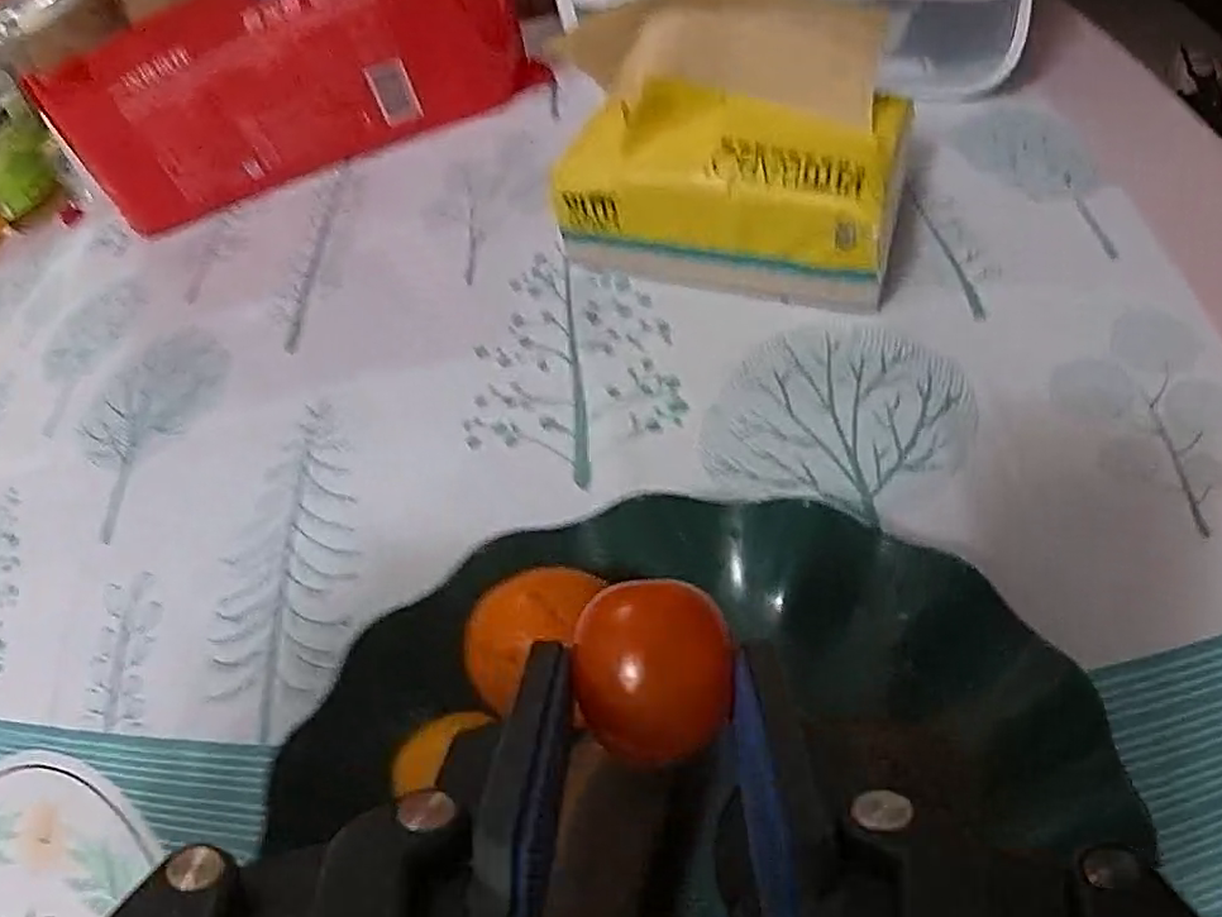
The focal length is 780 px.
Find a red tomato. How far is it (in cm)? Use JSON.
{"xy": [649, 655], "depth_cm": 11.2}
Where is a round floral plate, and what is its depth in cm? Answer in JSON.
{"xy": [46, 850], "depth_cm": 20.3}
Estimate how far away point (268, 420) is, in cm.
30.7
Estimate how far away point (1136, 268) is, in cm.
28.6
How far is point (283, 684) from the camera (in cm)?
23.6
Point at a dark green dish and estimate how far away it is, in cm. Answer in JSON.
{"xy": [882, 627], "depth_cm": 20.2}
